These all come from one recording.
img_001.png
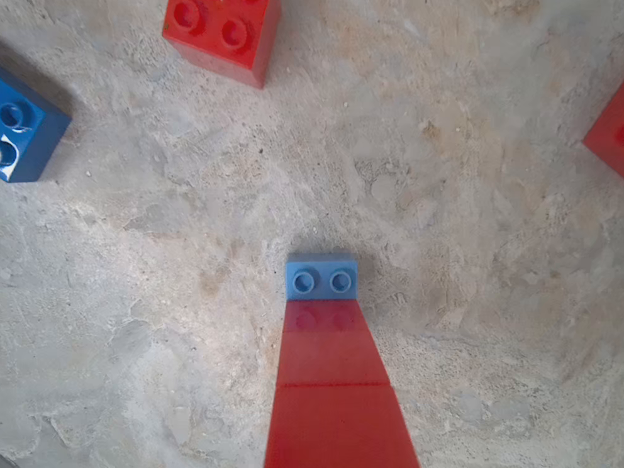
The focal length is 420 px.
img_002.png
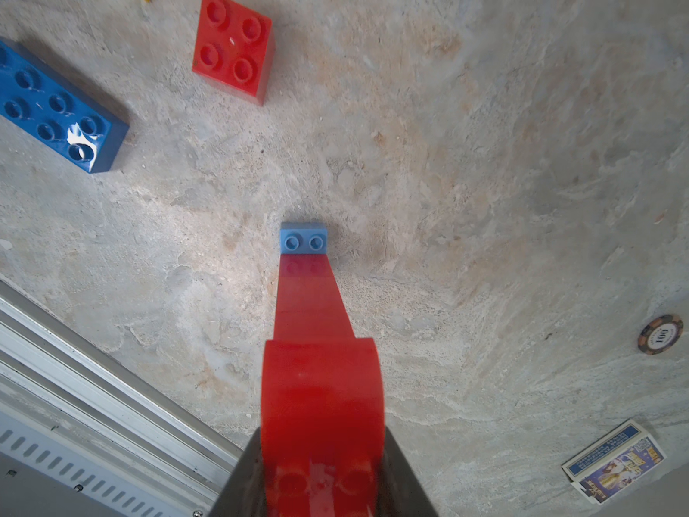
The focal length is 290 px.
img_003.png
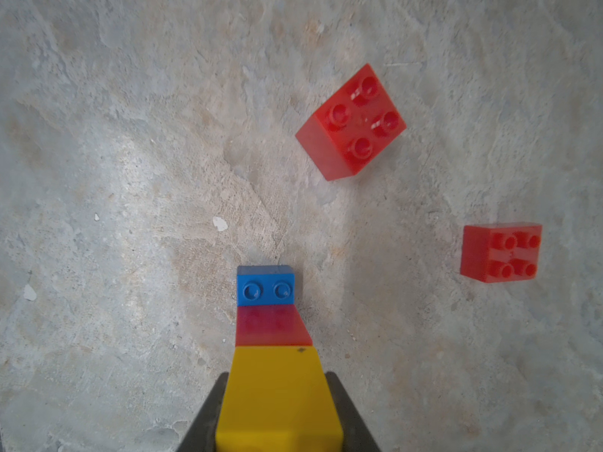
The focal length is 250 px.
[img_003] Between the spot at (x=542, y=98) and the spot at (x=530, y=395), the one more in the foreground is the spot at (x=542, y=98).
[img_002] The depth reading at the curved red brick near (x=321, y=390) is 7.2 cm.
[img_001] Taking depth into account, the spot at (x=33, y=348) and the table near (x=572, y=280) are 26.9 cm apart.
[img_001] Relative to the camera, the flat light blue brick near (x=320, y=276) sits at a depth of 18.7 cm.
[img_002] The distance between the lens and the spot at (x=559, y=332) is 28.4 cm.
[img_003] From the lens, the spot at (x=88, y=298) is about 12.3 cm away.
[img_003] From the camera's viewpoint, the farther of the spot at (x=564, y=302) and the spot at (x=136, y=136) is the spot at (x=564, y=302).
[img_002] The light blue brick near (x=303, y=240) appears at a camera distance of 19.4 cm.
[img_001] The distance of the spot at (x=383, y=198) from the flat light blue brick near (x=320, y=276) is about 4.7 cm.
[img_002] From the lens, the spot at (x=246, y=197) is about 19.7 cm away.
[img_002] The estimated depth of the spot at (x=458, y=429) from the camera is 30.6 cm.
